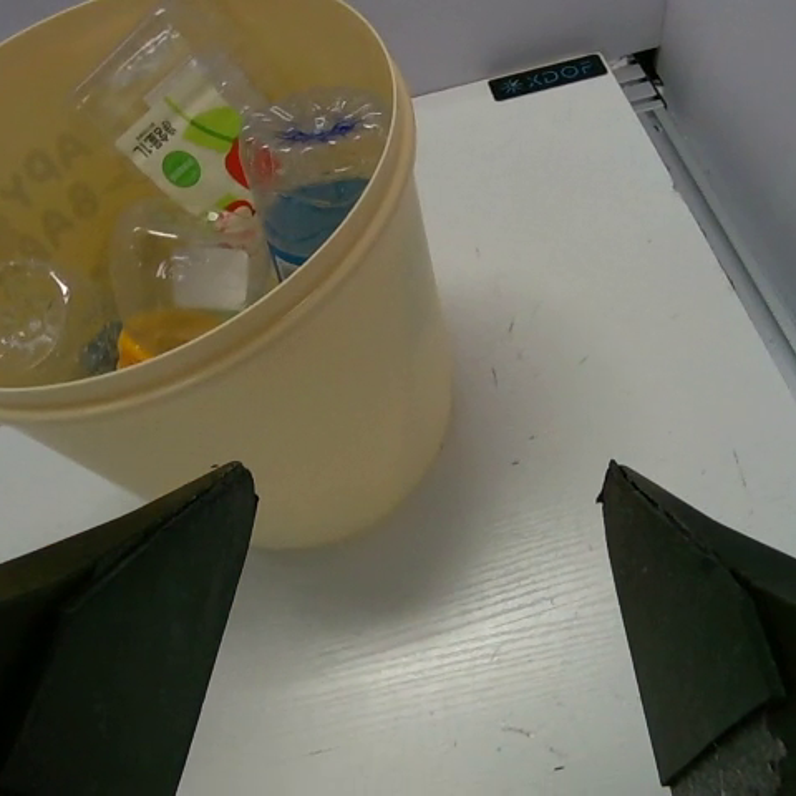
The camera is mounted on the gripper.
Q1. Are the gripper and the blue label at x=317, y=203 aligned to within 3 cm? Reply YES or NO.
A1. NO

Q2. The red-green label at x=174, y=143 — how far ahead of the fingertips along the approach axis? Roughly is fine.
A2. 0.19 m

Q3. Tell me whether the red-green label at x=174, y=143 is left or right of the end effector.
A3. Left

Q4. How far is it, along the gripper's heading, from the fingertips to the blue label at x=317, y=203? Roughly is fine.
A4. 0.13 m

